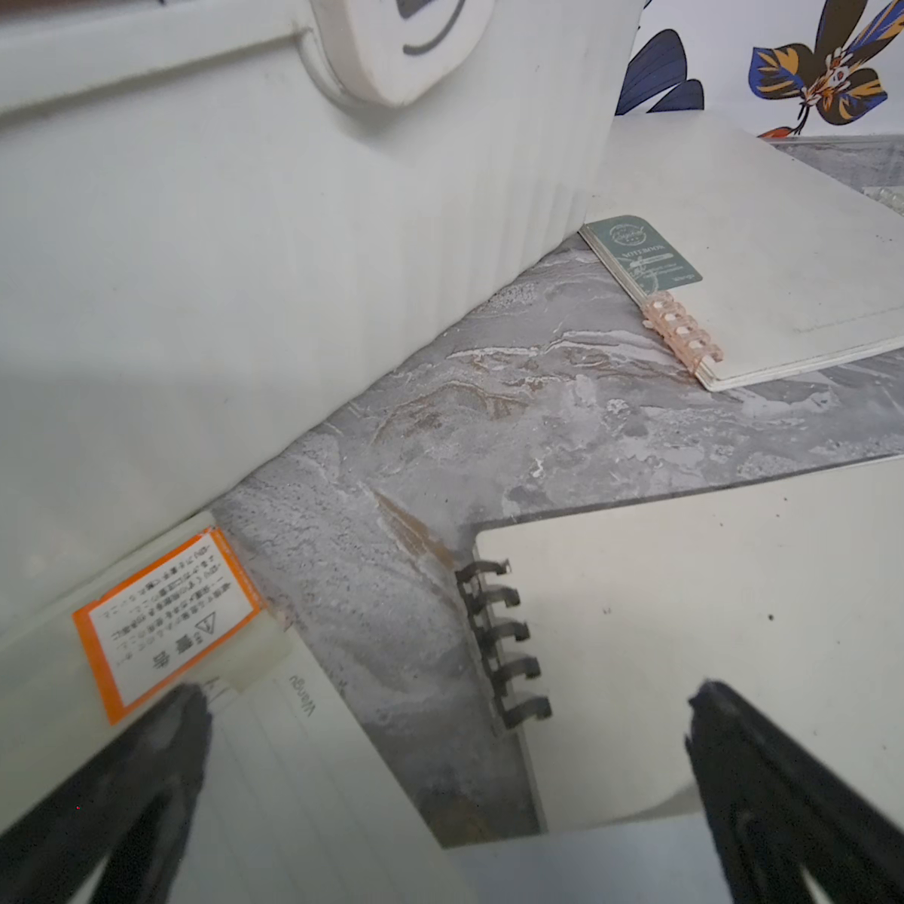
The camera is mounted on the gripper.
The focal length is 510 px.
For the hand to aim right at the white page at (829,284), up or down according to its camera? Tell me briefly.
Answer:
Up from the camera's view.
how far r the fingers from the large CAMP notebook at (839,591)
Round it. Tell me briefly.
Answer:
0.15 m away.
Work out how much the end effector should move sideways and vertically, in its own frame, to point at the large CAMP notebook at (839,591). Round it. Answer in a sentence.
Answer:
Move the gripper 0.13 m right and 0.03 m down.
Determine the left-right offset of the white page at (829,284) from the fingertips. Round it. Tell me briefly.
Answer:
0.20 m right or so.
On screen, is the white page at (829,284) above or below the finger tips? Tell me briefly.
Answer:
The white page at (829,284) appears above the finger tips in the photo.
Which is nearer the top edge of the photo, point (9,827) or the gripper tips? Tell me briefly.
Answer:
The gripper tips are closer to the top edge than point (9,827).
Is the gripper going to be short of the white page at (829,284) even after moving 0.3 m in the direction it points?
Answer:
no
